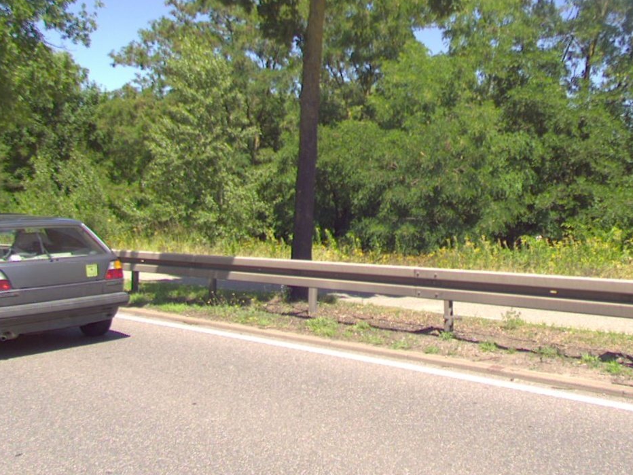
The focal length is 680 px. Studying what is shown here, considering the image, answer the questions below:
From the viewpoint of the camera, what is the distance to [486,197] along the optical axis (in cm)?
1843

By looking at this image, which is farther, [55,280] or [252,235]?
[252,235]

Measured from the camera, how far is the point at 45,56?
1638 cm

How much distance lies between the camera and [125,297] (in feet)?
20.9

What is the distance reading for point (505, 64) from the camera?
19.0m

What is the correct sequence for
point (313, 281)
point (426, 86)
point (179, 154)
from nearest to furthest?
point (313, 281) < point (426, 86) < point (179, 154)

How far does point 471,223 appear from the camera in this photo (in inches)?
762

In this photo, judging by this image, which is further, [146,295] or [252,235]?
[252,235]

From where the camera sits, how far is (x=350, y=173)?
2200cm

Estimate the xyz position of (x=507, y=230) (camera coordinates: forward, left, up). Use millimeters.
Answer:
(17510, -5023, 168)

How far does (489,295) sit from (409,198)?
11.3 metres

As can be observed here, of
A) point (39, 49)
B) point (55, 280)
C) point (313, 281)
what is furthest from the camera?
point (39, 49)

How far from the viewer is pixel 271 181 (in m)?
25.7

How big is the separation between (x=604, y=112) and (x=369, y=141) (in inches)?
271

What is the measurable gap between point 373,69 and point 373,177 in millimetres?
8060

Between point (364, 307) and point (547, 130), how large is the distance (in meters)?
13.8

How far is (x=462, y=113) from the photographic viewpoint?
19.5 metres

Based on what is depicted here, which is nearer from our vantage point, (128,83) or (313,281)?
(313,281)

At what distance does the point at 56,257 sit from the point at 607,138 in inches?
604

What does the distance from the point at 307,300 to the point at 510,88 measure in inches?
508

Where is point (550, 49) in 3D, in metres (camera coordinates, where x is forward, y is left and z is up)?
(20.11, -7.22, 5.60)

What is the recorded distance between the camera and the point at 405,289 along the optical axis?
6.99m

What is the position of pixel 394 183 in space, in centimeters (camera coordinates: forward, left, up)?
(1781, -208, 138)
